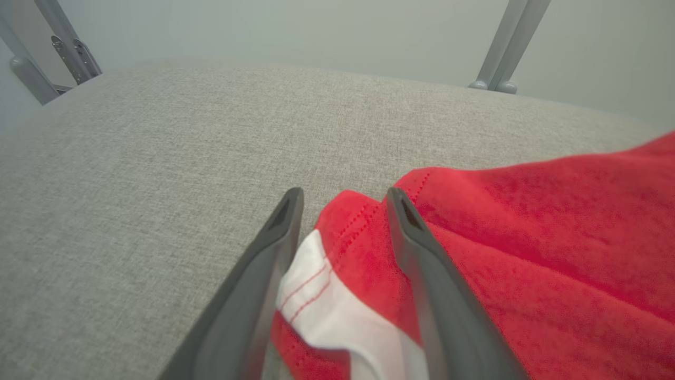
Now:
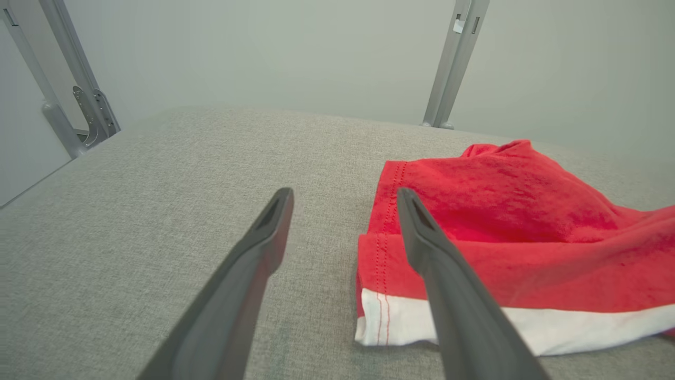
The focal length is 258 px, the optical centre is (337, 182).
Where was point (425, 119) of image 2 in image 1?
[479, 77]
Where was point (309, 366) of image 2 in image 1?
out of view
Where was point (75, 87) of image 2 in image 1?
[53, 38]
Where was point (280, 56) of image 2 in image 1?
out of view
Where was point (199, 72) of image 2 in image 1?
[187, 12]
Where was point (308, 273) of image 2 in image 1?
out of view
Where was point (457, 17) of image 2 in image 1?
out of view
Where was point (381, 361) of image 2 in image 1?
out of view
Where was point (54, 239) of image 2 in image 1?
out of view
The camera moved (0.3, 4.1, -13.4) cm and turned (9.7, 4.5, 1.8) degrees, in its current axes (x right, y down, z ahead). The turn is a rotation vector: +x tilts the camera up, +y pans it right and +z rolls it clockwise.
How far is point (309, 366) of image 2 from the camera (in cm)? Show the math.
In image 1: out of view, so can't triangulate
Depth: about 14.4 cm
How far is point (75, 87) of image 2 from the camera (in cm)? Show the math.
In image 1: (53, 38)
Lens distortion: too large to triangulate
Depth: about 73.6 cm
